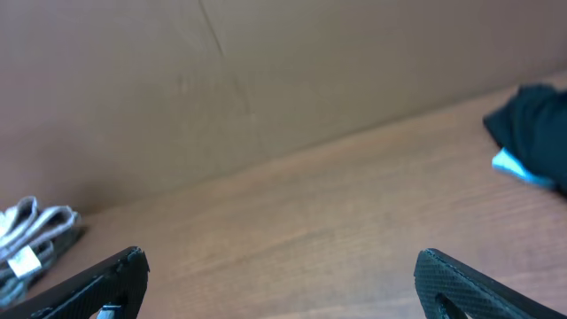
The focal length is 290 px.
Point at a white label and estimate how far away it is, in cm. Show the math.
Position in the image: (24, 262)
Opposite edges: (17, 252), (30, 272)
Size in the image = √((30 - 17)² + (272 - 252)²) = 24 px
Physical size ≈ 4.8 cm
Distance = focal length · physical size / size in the image = 290 · 4.8 / 24 = 58.0 cm
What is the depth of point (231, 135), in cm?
62.1
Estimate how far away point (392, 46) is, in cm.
52.0
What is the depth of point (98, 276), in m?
0.071
